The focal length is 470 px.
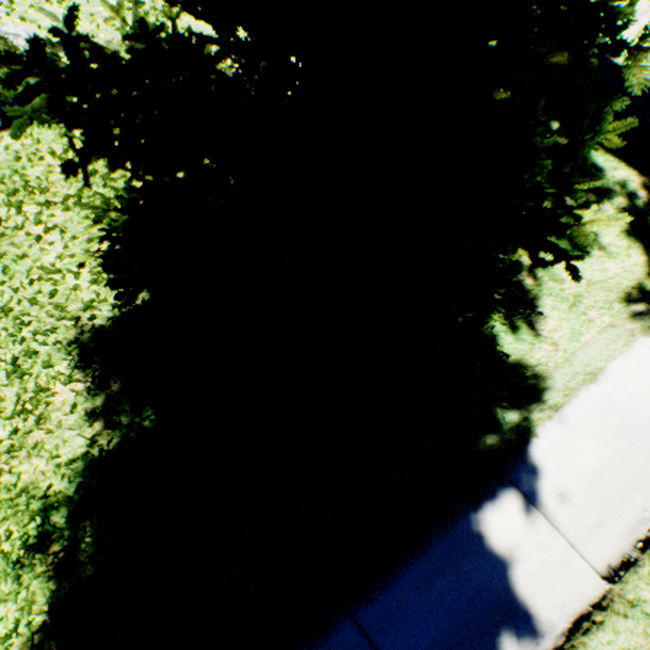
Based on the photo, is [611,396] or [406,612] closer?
[406,612]

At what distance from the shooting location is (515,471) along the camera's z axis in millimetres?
4242

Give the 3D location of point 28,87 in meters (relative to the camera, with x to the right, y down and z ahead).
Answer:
(-4.14, -3.29, 6.29)

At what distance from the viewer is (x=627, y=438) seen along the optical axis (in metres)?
4.50

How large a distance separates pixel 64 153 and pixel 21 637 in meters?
5.53

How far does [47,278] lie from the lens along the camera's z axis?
5016 mm

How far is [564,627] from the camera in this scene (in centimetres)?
363

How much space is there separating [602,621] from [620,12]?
414cm

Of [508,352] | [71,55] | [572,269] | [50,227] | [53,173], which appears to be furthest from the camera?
[53,173]

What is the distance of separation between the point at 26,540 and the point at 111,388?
1.44 metres

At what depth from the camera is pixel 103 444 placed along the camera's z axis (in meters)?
4.14

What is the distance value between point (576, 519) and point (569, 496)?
19 centimetres

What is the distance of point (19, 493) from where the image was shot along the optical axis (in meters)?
3.83

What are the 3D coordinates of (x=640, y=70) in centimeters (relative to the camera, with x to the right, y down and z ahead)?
(183, -148, 288)

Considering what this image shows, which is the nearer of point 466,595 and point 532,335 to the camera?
point 466,595

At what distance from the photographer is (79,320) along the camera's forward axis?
4783mm

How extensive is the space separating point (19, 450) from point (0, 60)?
3.29 meters

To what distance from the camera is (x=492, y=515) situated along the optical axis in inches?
158

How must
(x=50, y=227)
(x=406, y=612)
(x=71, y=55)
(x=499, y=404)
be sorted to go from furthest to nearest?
(x=50, y=227) > (x=499, y=404) > (x=406, y=612) > (x=71, y=55)

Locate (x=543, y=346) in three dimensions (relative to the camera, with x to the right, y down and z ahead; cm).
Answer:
(229, 24, 509)

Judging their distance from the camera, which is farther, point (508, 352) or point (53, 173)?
point (53, 173)

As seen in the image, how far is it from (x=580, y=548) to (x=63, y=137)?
7634 millimetres

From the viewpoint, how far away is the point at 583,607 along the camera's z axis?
12.2 feet
